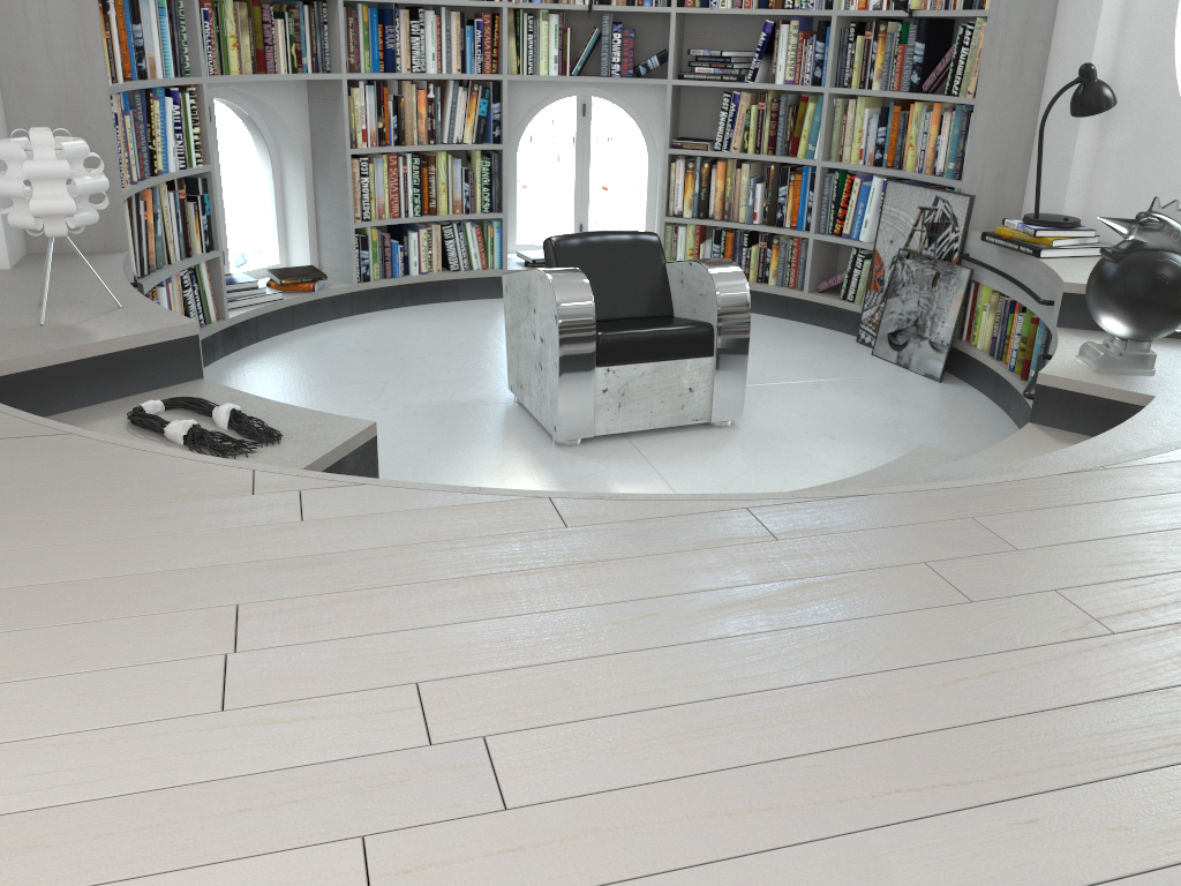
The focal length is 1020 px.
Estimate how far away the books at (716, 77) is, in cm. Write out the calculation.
Opposite edges: (678, 77), (745, 76)
True size ≈ 38.0 cm
Size in pixels = √((745 − 678)² + (77 − 76)²) = 67 px
Distance = focal length × true size / size in pixels = 1020 × 38.0 / 67 = 578.5 cm
